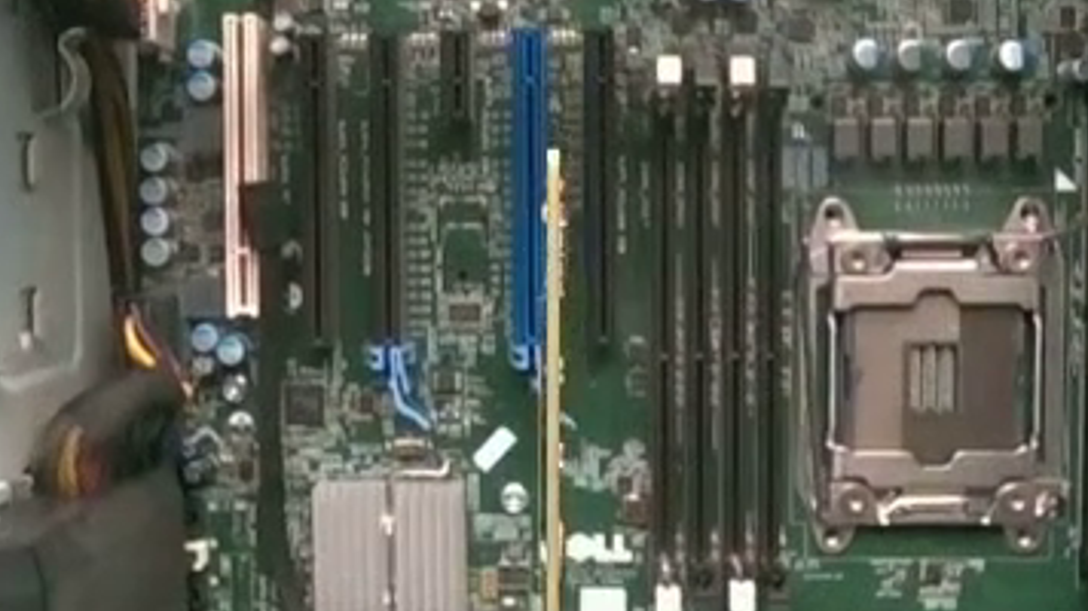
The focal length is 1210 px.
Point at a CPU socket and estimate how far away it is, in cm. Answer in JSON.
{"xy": [936, 380], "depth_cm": 34.6}
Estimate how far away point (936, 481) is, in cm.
34.5
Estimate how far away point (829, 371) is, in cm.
34.8
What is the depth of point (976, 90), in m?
0.345
